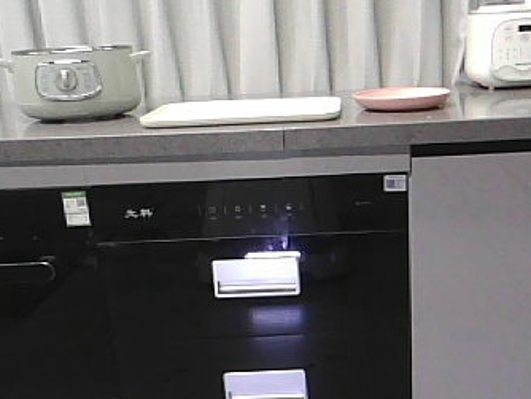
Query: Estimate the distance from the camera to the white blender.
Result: about 1.76 metres
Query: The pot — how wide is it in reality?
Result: about 0.14 metres
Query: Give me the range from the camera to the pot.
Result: about 1.54 metres
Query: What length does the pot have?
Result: about 0.24 metres
